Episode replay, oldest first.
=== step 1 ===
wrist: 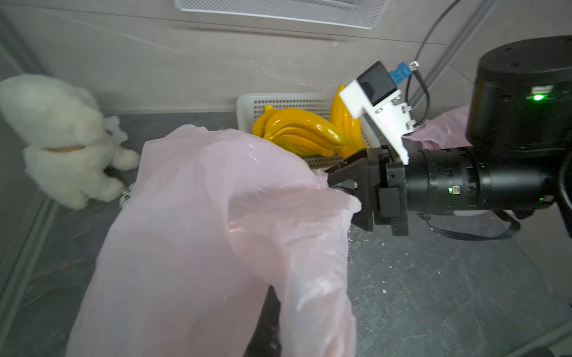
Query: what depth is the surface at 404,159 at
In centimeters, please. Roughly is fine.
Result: 19
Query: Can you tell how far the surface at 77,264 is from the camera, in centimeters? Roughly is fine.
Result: 36
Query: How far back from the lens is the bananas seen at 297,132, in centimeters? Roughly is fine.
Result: 47
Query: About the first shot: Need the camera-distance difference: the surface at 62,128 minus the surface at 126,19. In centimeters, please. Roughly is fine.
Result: -13
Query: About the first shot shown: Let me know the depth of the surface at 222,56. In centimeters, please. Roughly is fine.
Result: 56
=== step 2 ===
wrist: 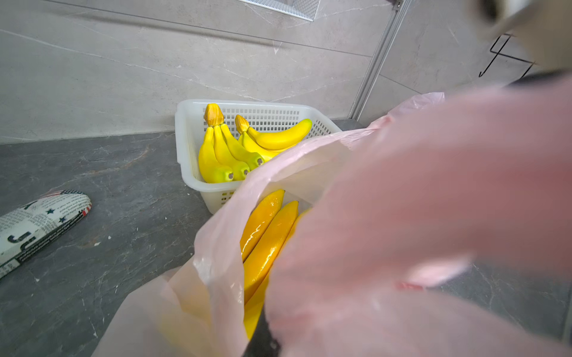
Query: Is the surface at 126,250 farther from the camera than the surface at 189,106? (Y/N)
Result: N
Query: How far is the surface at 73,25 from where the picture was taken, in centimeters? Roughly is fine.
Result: 36
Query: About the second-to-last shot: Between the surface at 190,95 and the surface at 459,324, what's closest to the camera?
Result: surface at 459,324
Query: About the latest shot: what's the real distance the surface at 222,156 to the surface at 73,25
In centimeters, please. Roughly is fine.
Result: 34
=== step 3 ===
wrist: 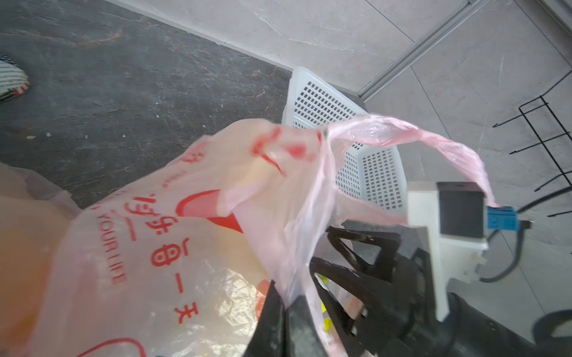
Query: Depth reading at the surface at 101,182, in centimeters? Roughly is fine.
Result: 26
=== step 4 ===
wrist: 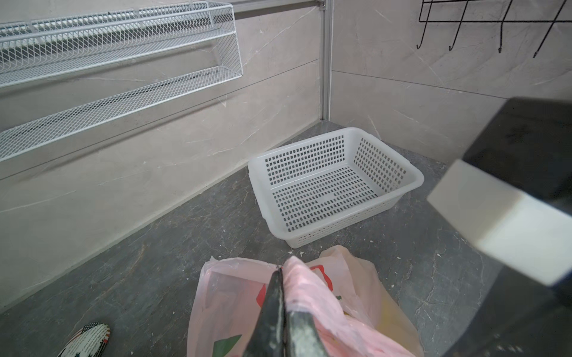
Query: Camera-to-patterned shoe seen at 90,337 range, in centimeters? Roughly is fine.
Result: 33
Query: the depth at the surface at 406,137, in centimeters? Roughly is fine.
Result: 73
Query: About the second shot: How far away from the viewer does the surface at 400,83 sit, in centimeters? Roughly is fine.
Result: 75
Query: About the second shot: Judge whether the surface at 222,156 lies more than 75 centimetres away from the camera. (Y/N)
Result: N
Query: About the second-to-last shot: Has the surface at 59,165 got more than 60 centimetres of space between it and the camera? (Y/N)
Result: N
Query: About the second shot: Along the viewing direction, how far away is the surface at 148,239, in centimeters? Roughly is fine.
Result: 30
